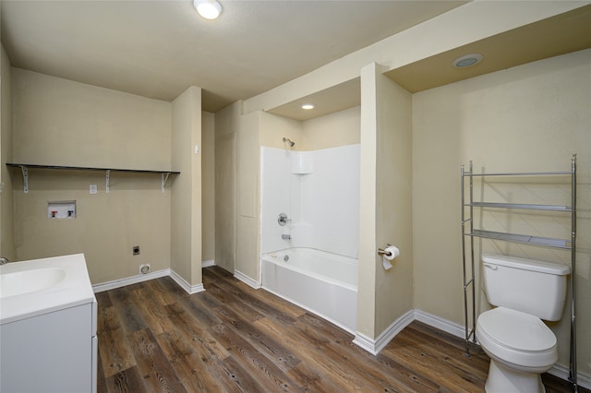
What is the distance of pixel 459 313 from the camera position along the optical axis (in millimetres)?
2199

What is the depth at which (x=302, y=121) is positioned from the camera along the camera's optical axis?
3586 mm

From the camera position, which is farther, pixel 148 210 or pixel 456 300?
pixel 148 210

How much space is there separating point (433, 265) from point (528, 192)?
94 cm

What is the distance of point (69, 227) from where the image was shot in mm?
2832

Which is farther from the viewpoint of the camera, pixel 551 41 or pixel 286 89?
pixel 286 89

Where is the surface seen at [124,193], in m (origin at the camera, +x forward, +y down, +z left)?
(3.19, -0.04, 2.18)

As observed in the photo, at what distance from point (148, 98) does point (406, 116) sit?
3.21m

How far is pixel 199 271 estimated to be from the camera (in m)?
3.08

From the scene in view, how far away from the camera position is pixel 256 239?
10.4 feet

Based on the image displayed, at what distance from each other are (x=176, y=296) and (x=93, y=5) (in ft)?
8.98

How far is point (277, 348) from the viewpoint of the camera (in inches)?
79.1

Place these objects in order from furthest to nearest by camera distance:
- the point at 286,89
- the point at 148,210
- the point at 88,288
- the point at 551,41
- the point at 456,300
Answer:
1. the point at 148,210
2. the point at 286,89
3. the point at 456,300
4. the point at 551,41
5. the point at 88,288

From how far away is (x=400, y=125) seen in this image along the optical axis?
228cm

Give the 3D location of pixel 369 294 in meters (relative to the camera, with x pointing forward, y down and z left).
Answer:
(2.03, 0.79, -0.60)

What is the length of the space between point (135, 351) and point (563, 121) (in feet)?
11.7

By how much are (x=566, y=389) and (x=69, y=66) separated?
482 centimetres

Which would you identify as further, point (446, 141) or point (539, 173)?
point (446, 141)

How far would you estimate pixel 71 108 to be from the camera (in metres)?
2.83

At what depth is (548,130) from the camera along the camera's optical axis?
1.78 meters

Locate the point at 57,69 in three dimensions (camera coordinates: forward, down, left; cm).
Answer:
(254, -129, 241)

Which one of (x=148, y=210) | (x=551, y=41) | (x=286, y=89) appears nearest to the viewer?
(x=551, y=41)

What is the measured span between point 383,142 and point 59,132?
3.41m
